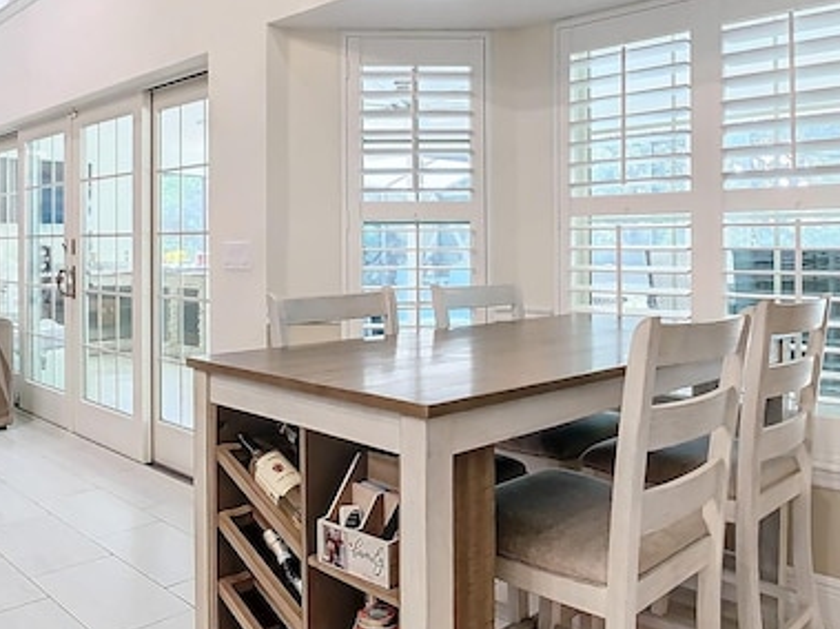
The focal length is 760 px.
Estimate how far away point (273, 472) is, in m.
1.48
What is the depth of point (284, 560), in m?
1.48
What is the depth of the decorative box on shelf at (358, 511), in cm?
131.4
